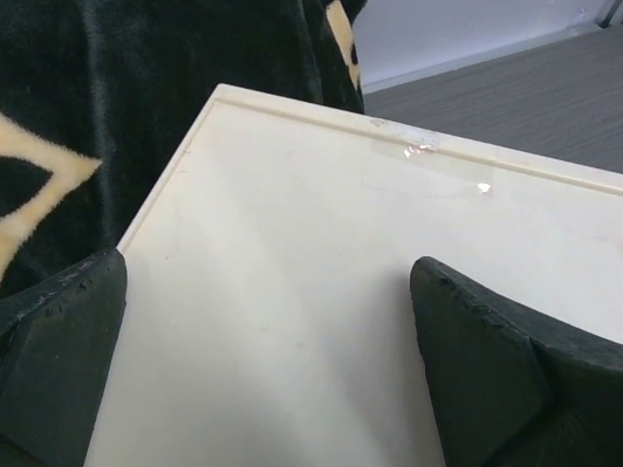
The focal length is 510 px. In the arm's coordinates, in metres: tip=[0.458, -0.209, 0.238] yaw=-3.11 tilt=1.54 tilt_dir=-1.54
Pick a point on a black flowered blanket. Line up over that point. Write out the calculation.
Black flowered blanket: pixel (8, 53)
Spot straight below the gripper: (263, 277)
Error right in the image ~ -0.124 m
Error up in the image ~ 0.129 m
Image right, in the arm's axes = (cos(yaw), sin(yaw)) = (cos(-3.11), sin(-3.11)) = (-1.000, -0.032)
Image up, in the arm's axes = (-sin(yaw), cos(yaw)) = (0.032, -1.000)
Move = error right * image right + error up * image up = -0.124 * (-1.000, -0.032) + 0.129 * (0.032, -1.000) = (0.128, -0.125) m
Target = tip + move = (0.458, -0.209) + (0.128, -0.125) = (0.586, -0.334) m
Distance to move = sqrt(0.128**2 + (-0.125)**2) = 0.179 m
Lined up before the move (within 0.02 m)? 0.179 >= 0.02, so no
